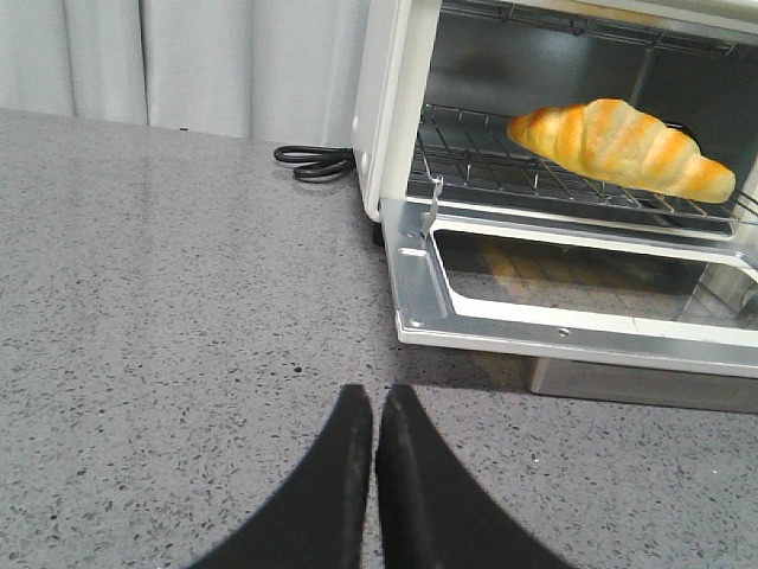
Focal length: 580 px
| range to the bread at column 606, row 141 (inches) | 15.3 |
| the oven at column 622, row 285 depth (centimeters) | 43.5 |
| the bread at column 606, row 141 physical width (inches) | 2.1 |
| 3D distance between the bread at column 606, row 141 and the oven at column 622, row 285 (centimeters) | 11.2 |
